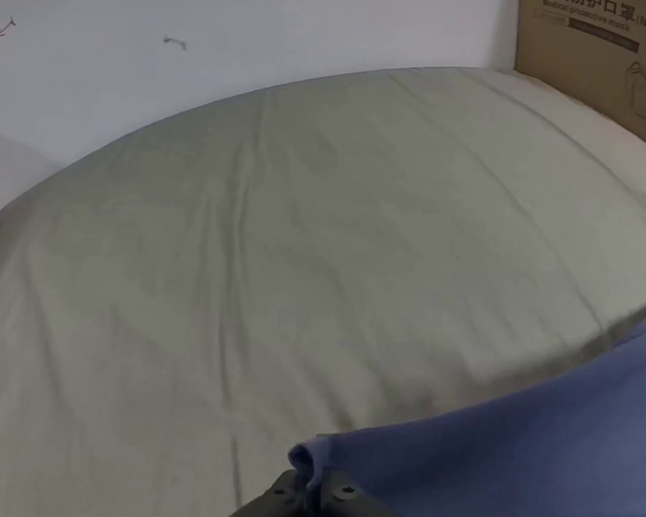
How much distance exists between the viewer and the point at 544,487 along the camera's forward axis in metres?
0.12

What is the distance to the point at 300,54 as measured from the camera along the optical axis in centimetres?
70.9

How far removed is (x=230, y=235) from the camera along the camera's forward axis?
0.979ft

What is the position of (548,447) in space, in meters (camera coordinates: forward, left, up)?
(0.132, -0.122, -0.092)

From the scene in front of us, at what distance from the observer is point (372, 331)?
20.6 centimetres

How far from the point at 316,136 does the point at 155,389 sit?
370 mm

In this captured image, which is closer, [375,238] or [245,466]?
[245,466]

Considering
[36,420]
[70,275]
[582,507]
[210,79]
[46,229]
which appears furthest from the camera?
[210,79]

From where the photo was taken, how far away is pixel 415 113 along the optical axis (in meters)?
0.49

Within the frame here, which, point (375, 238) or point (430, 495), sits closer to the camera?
point (430, 495)

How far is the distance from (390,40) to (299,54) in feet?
0.75

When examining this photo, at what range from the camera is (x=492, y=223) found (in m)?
0.28

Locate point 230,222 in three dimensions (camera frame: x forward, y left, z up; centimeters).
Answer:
(31.4, 8.7, 3.7)

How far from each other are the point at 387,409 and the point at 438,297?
0.292 ft

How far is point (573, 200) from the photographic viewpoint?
0.31 m

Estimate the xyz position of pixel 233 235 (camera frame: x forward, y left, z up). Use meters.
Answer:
(0.297, 0.079, 0.022)

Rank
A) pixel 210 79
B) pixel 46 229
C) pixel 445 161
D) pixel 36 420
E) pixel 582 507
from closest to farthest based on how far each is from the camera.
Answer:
pixel 582 507, pixel 36 420, pixel 445 161, pixel 46 229, pixel 210 79

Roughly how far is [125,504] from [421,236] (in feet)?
0.93

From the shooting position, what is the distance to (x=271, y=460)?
151mm

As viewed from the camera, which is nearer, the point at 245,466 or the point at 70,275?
the point at 245,466

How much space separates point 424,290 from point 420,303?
12 mm

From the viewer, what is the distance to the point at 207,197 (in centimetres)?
35.8

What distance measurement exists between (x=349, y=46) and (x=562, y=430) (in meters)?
0.85
